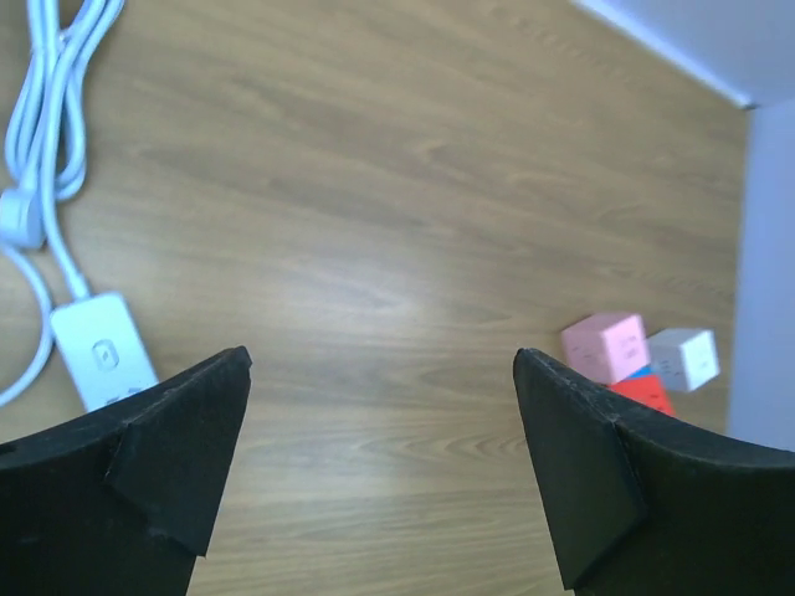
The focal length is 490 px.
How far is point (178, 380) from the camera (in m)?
0.11
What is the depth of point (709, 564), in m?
0.06
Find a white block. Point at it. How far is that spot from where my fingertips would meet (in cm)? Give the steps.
Where the fingertips would meet: at (381, 357), depth ≈ 14.9 cm
White block: at (683, 353), depth ≈ 55.5 cm
Ahead = object depth - fingertip depth = 55.5 - 14.9 = 40.6 cm
Right of the fingertips ≈ 33.1 cm
Down from the fingertips ≈ 3.9 cm
Total distance = √(ahead² + right² + down²) = √(40.6² + 33.1² + 3.9²) = 52.5 cm
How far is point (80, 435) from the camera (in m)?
0.08
